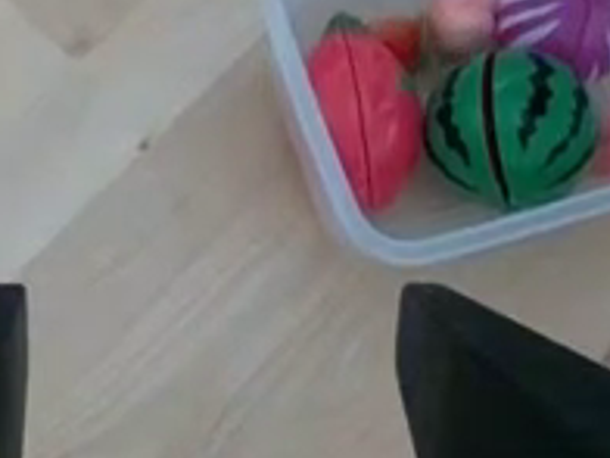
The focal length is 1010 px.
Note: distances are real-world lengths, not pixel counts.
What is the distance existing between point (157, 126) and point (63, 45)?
0.174ft

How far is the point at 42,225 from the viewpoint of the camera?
1.302 feet

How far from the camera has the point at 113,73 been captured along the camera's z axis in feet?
1.36

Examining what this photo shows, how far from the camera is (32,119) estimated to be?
40.4cm

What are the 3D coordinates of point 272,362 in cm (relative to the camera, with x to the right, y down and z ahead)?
(-1.5, 5.2, 40.2)

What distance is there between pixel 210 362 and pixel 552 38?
18.2cm

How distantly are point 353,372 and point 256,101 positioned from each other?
11.6cm

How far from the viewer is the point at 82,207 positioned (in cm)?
40.1

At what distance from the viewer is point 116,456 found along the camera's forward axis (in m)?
0.39

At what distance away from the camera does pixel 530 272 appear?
0.43 m

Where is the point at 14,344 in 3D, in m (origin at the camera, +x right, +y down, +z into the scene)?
(-0.027, 0.011, 0.092)

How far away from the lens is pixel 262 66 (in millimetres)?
425

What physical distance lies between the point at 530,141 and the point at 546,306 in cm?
8.2

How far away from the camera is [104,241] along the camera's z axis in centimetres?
40.0

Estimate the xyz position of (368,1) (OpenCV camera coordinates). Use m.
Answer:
(0.024, -0.094, 0.419)

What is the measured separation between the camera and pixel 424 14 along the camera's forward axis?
43.3cm
